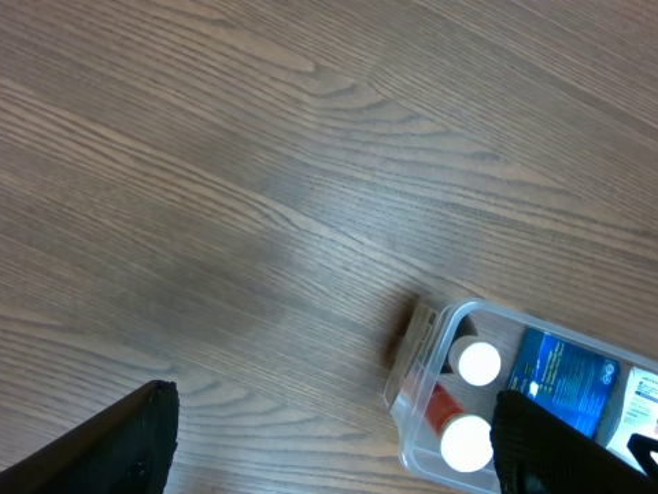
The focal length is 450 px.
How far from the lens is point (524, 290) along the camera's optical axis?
1.380ft

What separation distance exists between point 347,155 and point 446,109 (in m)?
0.101

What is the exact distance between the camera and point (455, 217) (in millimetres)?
407

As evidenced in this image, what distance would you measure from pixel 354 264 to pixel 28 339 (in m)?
0.276

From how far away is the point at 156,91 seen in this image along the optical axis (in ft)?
1.201

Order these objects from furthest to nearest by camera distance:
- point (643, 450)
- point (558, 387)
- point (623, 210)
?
point (623, 210)
point (558, 387)
point (643, 450)

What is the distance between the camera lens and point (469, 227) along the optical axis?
0.410m

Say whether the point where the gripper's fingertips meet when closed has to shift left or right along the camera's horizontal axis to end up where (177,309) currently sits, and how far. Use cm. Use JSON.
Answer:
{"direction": "left", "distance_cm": 12.8}

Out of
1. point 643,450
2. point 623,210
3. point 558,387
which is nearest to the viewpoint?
point 643,450

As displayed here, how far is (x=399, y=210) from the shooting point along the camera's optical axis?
0.399m

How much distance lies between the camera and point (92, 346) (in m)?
0.369

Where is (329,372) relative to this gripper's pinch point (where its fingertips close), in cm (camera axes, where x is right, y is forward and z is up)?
(0.1, 30.3, -7.8)

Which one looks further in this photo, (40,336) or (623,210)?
(623,210)

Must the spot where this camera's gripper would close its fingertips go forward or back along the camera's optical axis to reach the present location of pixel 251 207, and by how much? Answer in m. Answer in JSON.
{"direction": "forward", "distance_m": 0.286}

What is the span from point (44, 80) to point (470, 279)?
1.305 ft

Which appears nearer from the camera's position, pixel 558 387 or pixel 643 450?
pixel 643 450

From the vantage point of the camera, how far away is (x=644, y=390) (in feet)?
1.278

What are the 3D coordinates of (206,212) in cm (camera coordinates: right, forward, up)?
(-10.3, 37.6, 2.9)

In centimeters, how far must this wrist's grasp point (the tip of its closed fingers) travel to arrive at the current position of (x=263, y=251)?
29.6

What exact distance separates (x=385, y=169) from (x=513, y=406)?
323 millimetres

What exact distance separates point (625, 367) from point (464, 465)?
0.232 metres

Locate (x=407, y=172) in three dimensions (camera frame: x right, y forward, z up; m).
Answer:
(0.071, 0.399, 0.067)

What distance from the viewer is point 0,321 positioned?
0.358 metres

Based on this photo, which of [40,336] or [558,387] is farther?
[558,387]

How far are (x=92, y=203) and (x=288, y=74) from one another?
19.4cm

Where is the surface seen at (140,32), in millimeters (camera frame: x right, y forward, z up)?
(-154, 362, 175)

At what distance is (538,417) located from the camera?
0.078 m
